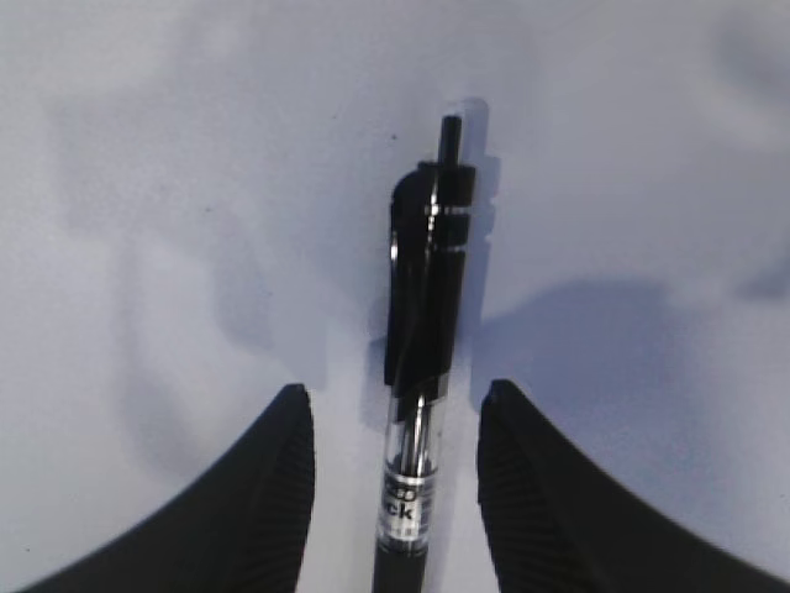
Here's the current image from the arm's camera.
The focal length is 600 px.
### For the pen @ column 432, row 198, what's the left/right correction for the gripper? Use a full sentence.
Measured sideways from the fingers, the position of the pen @ column 432, row 198 is 0.3 in to the right.

### Forward gap along the gripper's pointing direction between gripper tips and the pen @ column 432, row 198? Use a full sentence.
The along-axis distance from the fingertips to the pen @ column 432, row 198 works out to 0.3 in.

### Gripper vs the pen @ column 432, row 198 in the camera picture: move up or move down to point straight at it? Use a full sentence.
Judging by the wrist camera, the tool tip reaches alignment with the pen @ column 432, row 198 by moving up.

